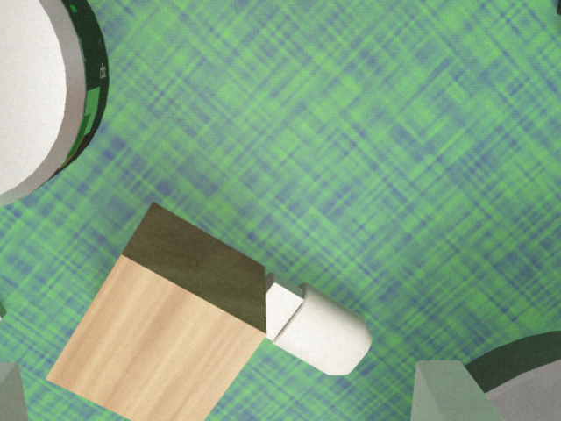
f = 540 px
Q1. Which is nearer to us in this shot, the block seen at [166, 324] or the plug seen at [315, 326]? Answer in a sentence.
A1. Checking the block seen at [166, 324] against the plug seen at [315, 326], the one with less depth is the block.

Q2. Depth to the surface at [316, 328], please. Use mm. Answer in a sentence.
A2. Measured from the camera, the surface at [316, 328] is 196mm away.

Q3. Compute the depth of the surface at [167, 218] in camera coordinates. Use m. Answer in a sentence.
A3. From where the picture was taken, the surface at [167, 218] is about 0.191m away.

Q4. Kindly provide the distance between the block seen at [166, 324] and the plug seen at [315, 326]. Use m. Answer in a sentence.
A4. The segment joining the block seen at [166, 324] and the plug seen at [315, 326] has a length of 0.060m.

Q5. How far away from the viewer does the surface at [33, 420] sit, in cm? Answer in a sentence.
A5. The z-distance from the camera to the surface at [33, 420] is 22.6cm.

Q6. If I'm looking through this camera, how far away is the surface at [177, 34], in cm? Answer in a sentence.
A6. Relative to the camera, the surface at [177, 34] sits at a depth of 17.9cm.

